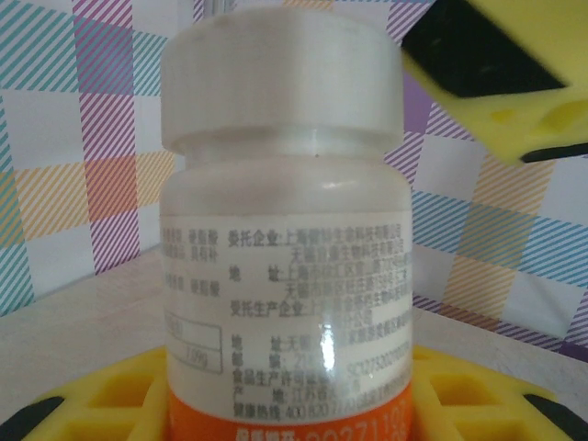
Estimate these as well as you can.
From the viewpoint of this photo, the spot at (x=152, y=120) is 57.9 cm away.
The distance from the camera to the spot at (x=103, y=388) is 6.5 cm.
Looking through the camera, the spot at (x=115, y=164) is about 53.1 cm away.
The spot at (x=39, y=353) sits 37.3 cm from the camera.
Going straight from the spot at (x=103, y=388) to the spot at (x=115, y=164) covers 52.9 cm.
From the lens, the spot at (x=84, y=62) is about 45.6 cm away.
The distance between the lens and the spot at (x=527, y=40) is 6.0 cm.
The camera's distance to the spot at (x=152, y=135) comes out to 58.3 cm.
